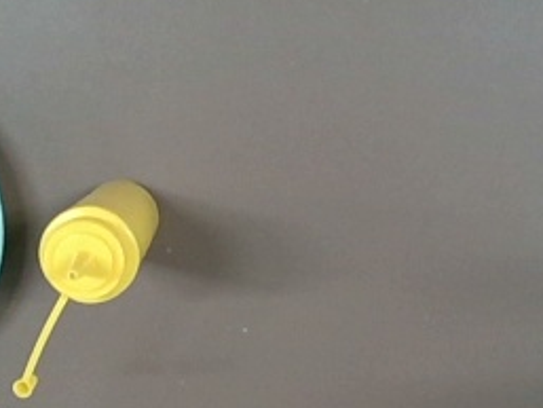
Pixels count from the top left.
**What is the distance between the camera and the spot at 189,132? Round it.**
The camera sees the spot at 189,132 at a depth of 21 inches.

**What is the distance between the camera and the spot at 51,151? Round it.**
The camera sees the spot at 51,151 at a depth of 21 inches.

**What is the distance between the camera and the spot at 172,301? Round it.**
The camera sees the spot at 172,301 at a depth of 21 inches.

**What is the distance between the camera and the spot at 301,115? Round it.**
The camera sees the spot at 301,115 at a depth of 20 inches.

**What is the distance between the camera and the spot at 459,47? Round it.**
The camera sees the spot at 459,47 at a depth of 20 inches.

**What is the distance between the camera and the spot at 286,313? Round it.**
The camera sees the spot at 286,313 at a depth of 21 inches.

